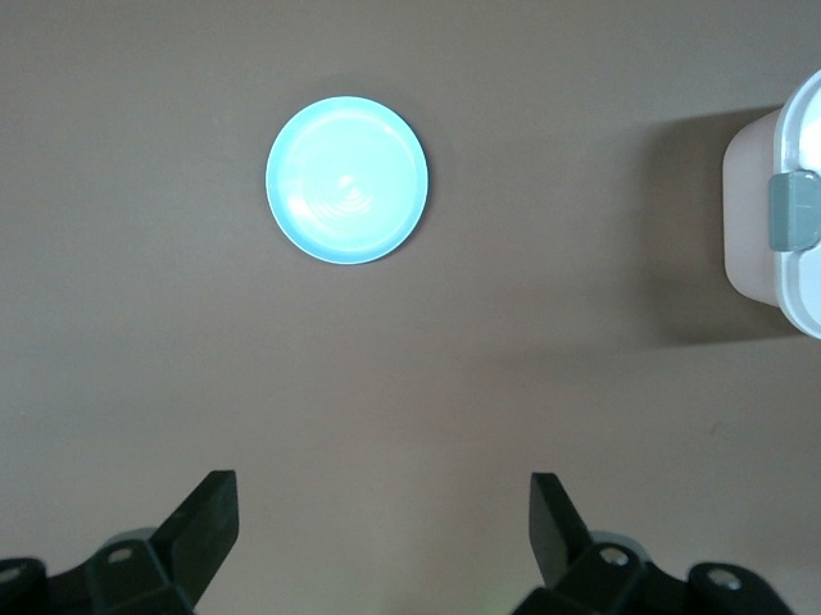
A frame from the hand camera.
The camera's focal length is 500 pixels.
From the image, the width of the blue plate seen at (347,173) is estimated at 18.5 centimeters.
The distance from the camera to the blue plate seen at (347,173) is 57.2 centimeters.
